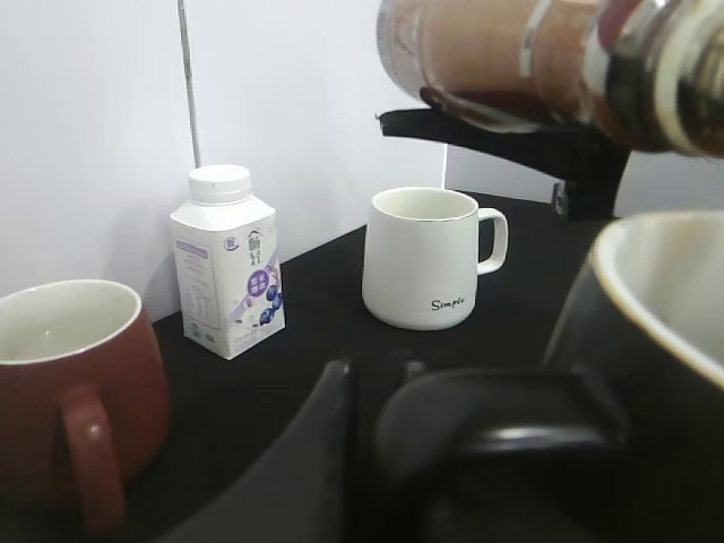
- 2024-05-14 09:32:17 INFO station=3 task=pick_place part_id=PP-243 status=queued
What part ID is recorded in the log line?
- The part ID in the log line is PP-243.
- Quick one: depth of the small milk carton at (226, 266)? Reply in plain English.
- Looks like 0.358 m.
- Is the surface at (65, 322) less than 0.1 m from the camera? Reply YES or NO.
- NO
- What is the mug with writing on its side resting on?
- A black surface
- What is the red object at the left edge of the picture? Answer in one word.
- Mug
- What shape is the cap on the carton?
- Round, like a short cylinder
